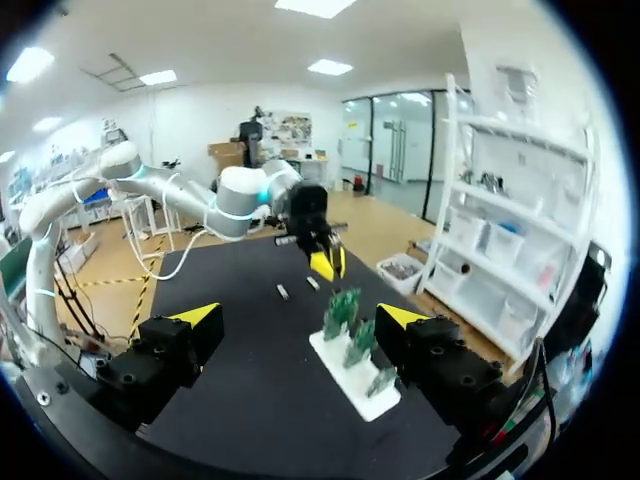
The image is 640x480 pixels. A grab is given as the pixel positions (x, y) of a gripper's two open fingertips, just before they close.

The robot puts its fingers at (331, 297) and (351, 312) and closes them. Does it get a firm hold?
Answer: Yes

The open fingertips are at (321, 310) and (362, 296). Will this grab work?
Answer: Yes

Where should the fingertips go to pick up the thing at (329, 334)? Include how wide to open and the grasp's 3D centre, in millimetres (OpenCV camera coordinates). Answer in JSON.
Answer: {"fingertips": [[321, 311], [362, 296]], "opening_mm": 88, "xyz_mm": [68, 128, 356]}

